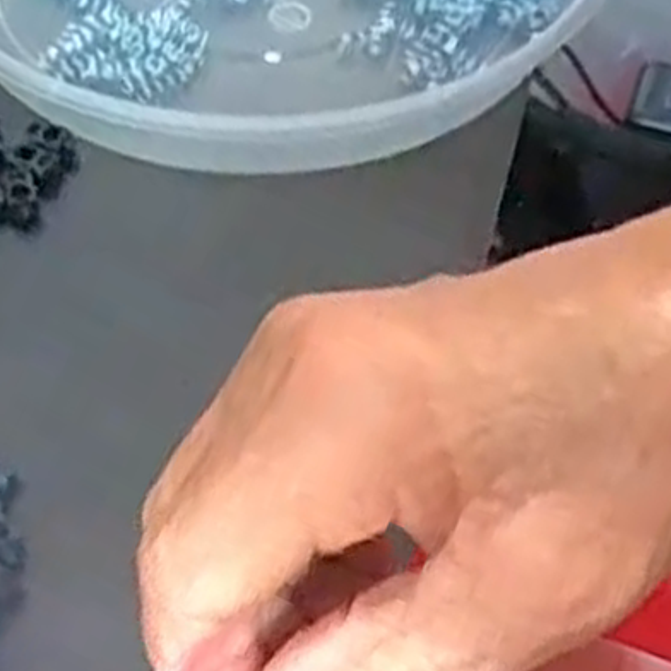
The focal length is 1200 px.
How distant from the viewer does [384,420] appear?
17.2 cm

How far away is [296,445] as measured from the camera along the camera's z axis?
173 millimetres

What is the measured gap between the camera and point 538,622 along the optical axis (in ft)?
0.580

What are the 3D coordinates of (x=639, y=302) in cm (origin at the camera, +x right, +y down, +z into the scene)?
(4.8, -0.5, 19.3)

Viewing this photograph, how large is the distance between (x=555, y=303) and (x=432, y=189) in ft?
0.565

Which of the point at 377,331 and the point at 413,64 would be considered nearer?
the point at 377,331

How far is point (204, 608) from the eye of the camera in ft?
0.603

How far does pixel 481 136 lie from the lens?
35.7 centimetres

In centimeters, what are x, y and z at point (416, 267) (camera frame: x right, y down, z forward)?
(2.4, -2.0, 35.9)

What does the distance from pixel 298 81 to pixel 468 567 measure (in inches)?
8.95

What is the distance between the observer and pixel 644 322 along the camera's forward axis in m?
0.190

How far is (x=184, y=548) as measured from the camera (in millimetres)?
183

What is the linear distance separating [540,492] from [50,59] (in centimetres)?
24.6

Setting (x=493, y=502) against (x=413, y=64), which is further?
(x=413, y=64)

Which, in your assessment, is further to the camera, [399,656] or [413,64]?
[413,64]

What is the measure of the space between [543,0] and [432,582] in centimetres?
25.4

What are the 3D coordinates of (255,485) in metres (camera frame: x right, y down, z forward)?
(-0.012, 0.022, 0.176)

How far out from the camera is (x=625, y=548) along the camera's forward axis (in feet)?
0.587

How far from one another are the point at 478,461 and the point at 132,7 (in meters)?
0.255

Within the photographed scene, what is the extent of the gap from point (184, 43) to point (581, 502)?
241 mm

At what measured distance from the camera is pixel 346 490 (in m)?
0.174
